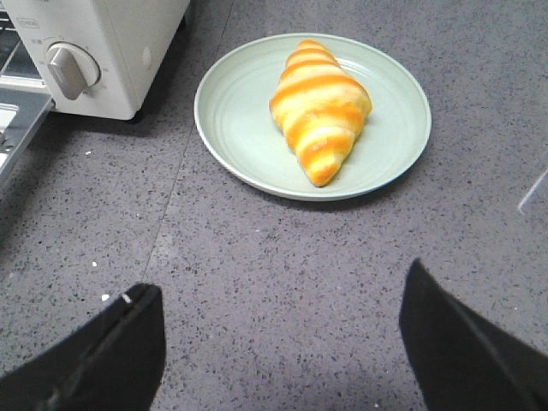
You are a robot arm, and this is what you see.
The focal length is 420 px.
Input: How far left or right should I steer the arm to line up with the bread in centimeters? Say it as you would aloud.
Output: Right by four centimetres
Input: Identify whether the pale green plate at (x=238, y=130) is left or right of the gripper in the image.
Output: Left
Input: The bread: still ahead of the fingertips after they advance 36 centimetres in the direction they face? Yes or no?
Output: No
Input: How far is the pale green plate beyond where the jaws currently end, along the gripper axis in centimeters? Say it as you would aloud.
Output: Twenty-six centimetres
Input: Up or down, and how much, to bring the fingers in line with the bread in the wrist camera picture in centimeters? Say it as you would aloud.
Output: Up by two centimetres
